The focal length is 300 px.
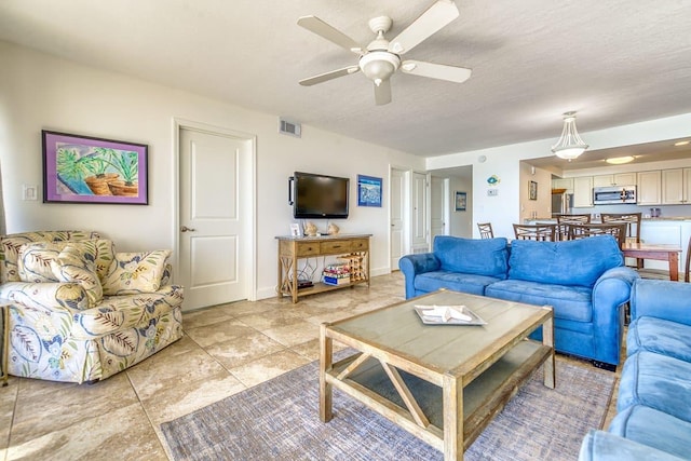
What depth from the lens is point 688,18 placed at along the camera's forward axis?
1.99m

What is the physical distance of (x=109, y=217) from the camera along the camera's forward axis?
275 centimetres

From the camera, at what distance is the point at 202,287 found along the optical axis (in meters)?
3.45

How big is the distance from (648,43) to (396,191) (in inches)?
155

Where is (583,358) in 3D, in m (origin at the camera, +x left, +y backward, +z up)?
(-1.73, -2.18, -0.93)

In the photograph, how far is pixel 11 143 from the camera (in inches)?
91.4

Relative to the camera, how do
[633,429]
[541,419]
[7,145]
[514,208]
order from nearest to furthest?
1. [633,429]
2. [541,419]
3. [7,145]
4. [514,208]

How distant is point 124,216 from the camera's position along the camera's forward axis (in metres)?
2.83

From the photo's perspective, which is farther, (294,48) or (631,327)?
(294,48)

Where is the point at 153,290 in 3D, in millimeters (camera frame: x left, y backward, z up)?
(1522, -2377, -480)

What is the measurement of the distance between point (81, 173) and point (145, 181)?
47 centimetres

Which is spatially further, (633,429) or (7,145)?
(7,145)

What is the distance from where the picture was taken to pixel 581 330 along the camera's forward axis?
6.90 feet

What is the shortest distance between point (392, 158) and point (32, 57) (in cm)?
469

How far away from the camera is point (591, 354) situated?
2.06 meters

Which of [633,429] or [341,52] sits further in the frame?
[341,52]

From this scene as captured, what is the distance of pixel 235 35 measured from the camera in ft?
7.08

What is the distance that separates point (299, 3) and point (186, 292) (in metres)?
2.95

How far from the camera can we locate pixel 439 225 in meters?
7.30

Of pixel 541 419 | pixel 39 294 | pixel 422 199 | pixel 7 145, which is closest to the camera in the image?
pixel 541 419

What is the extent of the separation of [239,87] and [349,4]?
163 cm

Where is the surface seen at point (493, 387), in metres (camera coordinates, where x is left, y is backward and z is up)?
(-0.70, -1.42, -0.74)

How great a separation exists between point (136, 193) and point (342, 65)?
2.27 meters
